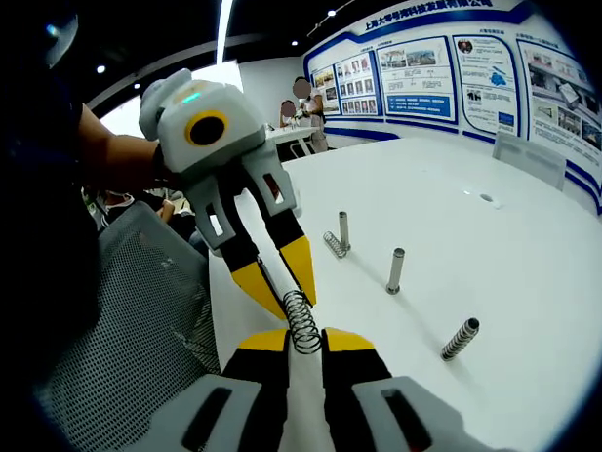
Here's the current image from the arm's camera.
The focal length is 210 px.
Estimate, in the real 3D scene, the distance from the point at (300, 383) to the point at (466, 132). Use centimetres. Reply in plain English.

Between the point at (300, 383) and the point at (466, 132), the distance is 242.0 cm.

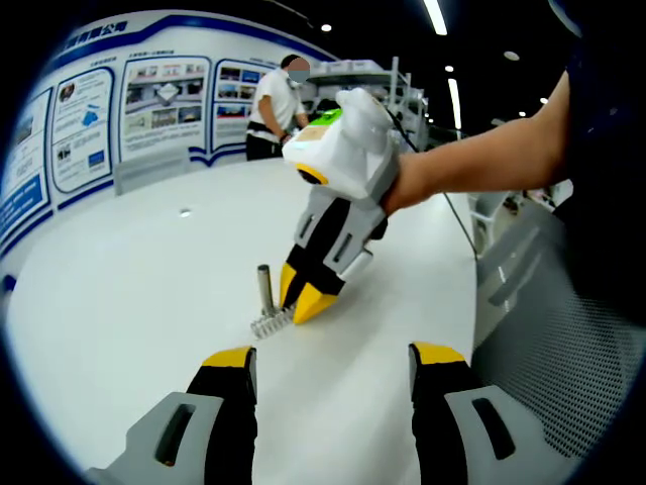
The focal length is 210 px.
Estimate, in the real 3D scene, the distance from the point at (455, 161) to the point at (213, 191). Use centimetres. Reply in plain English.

Between the point at (455, 161) and the point at (213, 191), the distance is 63.7 cm.

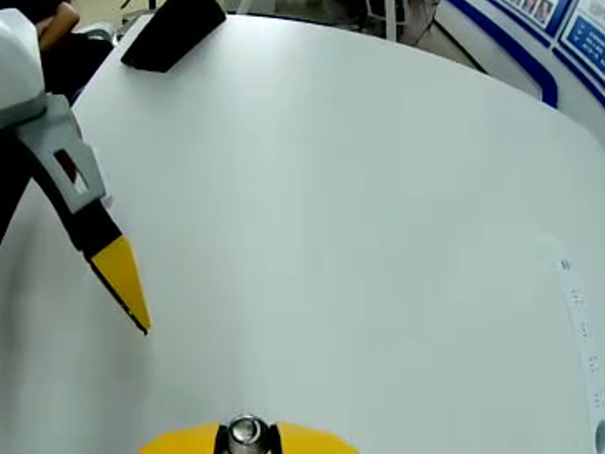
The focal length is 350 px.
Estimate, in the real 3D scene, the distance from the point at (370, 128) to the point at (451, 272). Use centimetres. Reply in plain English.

Between the point at (370, 128) and the point at (451, 272), the distance is 18.9 cm.

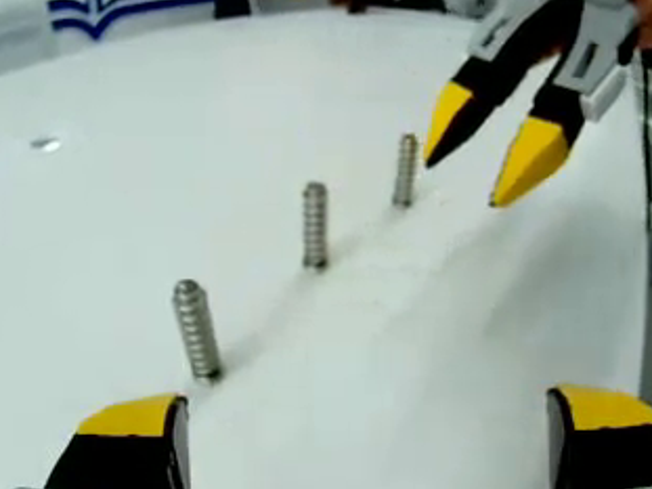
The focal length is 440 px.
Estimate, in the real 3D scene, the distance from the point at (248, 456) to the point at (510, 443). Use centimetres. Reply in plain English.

Between the point at (248, 456) and the point at (510, 443), the distance is 11.8 cm.

